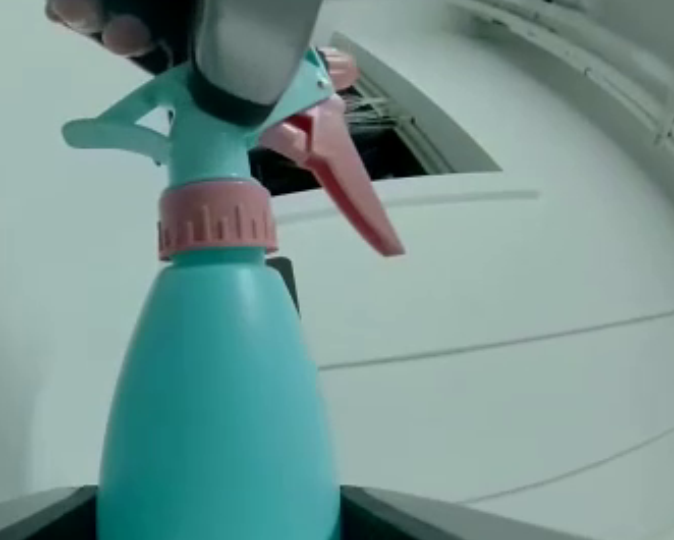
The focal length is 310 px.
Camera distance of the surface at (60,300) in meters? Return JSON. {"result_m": 0.238}
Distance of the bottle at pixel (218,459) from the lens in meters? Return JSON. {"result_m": 0.062}
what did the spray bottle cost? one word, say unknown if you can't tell Unknown
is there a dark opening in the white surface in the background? Yes, there is one.
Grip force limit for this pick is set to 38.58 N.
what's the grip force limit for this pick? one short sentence The grip force limit is 38.58 N.
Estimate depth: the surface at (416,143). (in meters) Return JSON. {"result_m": 1.629}
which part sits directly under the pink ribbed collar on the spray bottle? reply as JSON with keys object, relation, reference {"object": "teal bottle body", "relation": "under", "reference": "pink ribbed collar"}
